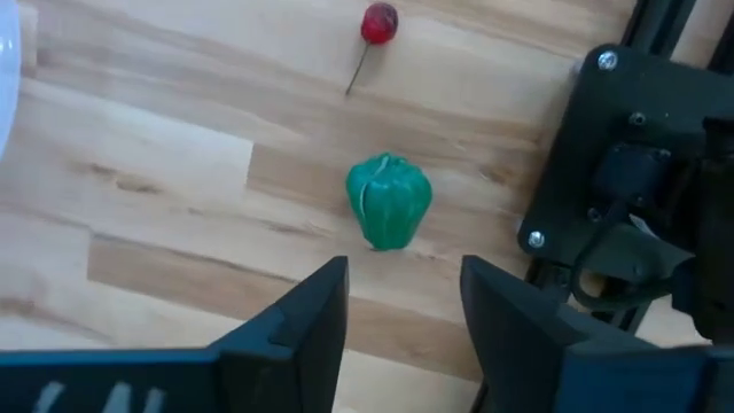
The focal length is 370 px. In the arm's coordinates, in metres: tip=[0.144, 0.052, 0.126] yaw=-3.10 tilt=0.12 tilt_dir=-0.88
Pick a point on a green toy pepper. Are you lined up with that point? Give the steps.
Green toy pepper: pixel (388, 185)
Going straight down, the gripper lands at: (405, 195)
Offset right in the picture ≈ -0.010 m
Offset up in the picture ≈ 0.005 m
Picture right, in the arm's axes = (cos(yaw), sin(yaw)) = (cos(-3.10), sin(-3.10)) = (-0.999, -0.042)
Picture up, in the arm's axes = (-sin(yaw), cos(yaw)) = (0.042, -0.999)
Move = offset right · picture right + offset up · picture up = -0.010 · (-0.999, -0.042) + 0.005 · (0.042, -0.999) = (0.010, -0.005) m
Target = tip + move = (0.144, 0.052) + (0.010, -0.005) = (0.154, 0.047) m
Length of the move = √(0.010² + (-0.005)²) = 0.011 m
Lined up (within 0.02 m)? 0.011 < 0.02, so yes
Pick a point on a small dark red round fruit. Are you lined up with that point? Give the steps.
Small dark red round fruit: pixel (375, 30)
Going straight down, the gripper lands at: (405, 195)
Offset right in the picture ≈ -0.019 m
Offset up in the picture ≈ 0.089 m
Picture right, in the arm's axes = (cos(yaw), sin(yaw)) = (cos(-3.10), sin(-3.10)) = (-0.999, -0.042)
Picture up, in the arm's axes = (-sin(yaw), cos(yaw)) = (0.042, -0.999)
Move = offset right · picture right + offset up · picture up = -0.019 · (-0.999, -0.042) + 0.089 · (0.042, -0.999) = (0.023, -0.088) m
Target = tip + move = (0.144, 0.052) + (0.023, -0.088) = (0.167, -0.036) m
Length of the move = √(0.023² + (-0.088)²) = 0.091 m
Lined up (within 0.02 m)? 0.091 ≥ 0.02, so no
